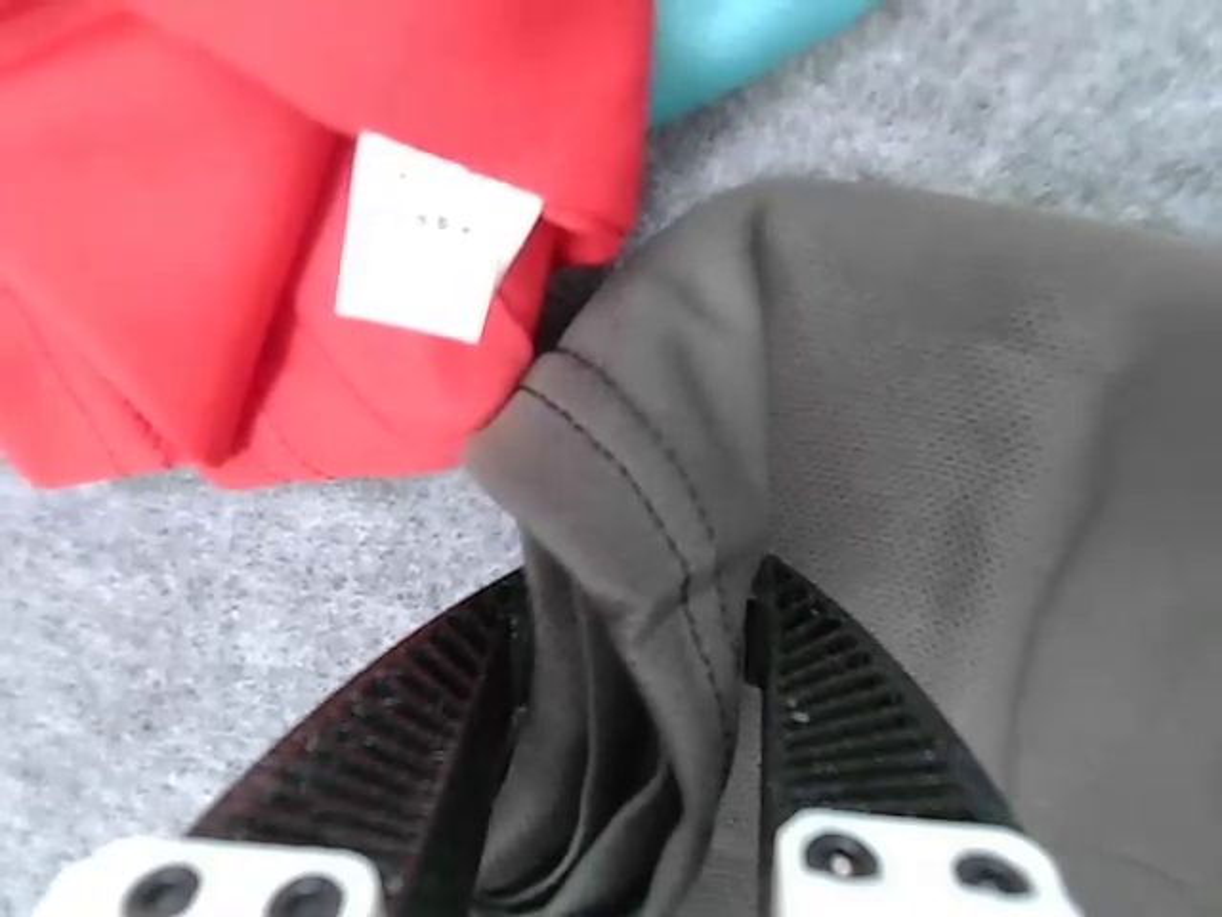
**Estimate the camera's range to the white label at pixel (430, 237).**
That's 8.3 centimeters.

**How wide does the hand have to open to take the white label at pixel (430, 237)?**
Approximately 1.6 centimeters.

